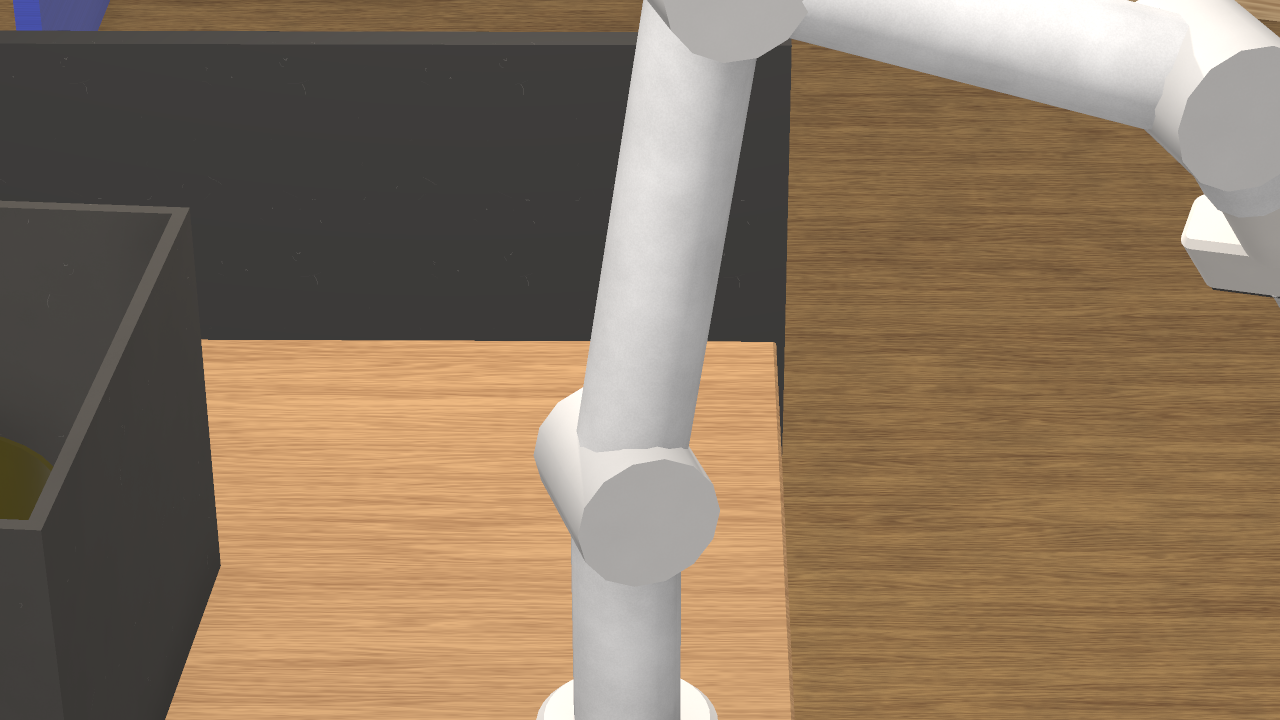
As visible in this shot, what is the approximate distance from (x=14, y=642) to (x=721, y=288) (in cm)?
76.3

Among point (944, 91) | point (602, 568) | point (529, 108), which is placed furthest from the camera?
point (944, 91)

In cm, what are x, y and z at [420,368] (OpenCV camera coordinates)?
(-13.3, 0.5, 186.0)

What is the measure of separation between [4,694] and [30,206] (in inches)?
12.31

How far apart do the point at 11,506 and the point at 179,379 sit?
13.5 cm

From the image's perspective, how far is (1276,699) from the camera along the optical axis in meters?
3.070

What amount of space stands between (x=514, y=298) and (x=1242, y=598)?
56.50 inches

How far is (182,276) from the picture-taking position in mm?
1556

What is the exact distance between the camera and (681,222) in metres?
1.342

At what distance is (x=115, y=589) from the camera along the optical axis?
144.2 cm

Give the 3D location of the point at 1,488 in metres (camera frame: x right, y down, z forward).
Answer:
(-0.337, 0.068, 1.619)

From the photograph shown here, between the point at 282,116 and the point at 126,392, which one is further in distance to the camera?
the point at 282,116

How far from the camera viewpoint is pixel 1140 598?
10.578ft

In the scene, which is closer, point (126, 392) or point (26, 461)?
point (126, 392)

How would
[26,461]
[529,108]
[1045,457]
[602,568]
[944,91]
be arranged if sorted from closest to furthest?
[602,568] < [26,461] < [529,108] < [1045,457] < [944,91]

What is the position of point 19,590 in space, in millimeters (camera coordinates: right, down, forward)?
(-268, 99, 1325)

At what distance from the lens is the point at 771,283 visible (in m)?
2.006

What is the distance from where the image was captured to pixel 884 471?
3442mm

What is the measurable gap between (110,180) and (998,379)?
5.957ft

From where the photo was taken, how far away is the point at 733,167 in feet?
4.414

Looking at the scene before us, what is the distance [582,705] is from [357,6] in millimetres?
3187

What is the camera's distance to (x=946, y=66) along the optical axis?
131.3 centimetres

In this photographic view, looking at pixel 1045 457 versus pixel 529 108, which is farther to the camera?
pixel 1045 457
